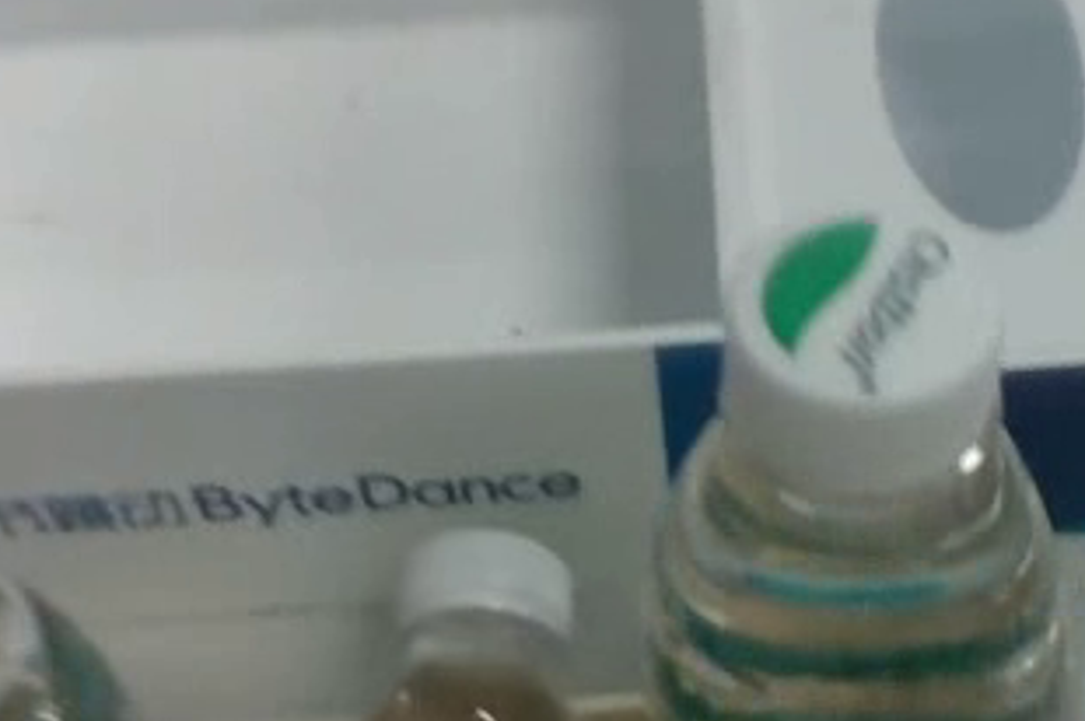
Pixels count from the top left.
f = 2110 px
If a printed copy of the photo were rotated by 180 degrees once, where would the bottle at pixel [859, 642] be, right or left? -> left
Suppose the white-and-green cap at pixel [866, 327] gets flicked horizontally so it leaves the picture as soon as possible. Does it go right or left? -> right
